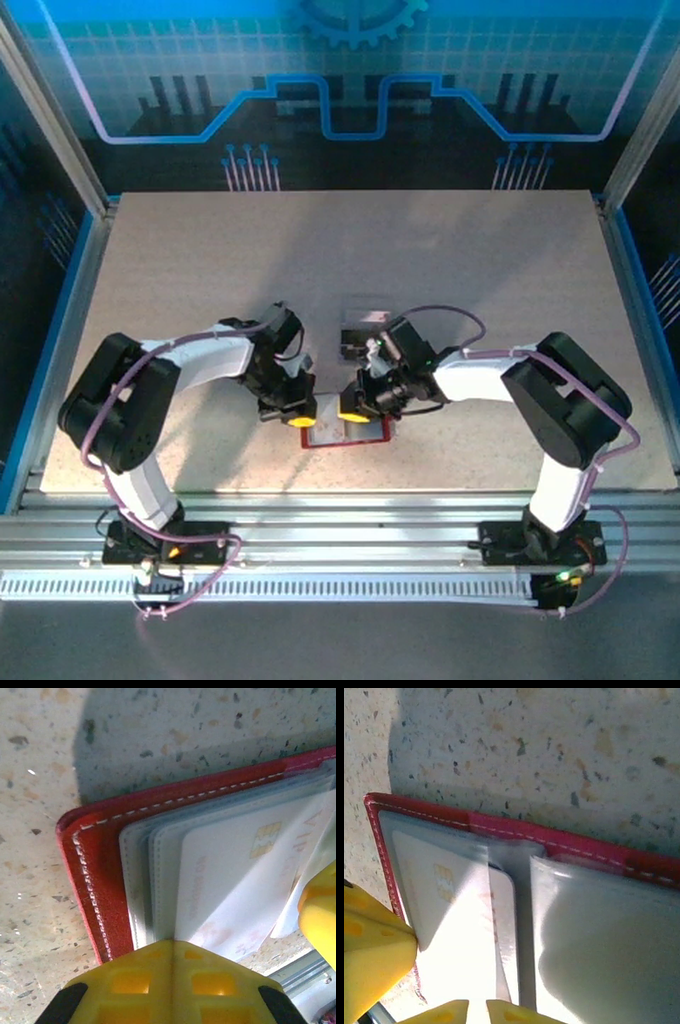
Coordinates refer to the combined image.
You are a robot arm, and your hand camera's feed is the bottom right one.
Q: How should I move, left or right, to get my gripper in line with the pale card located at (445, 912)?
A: left
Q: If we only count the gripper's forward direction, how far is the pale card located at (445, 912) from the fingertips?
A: about 26 mm
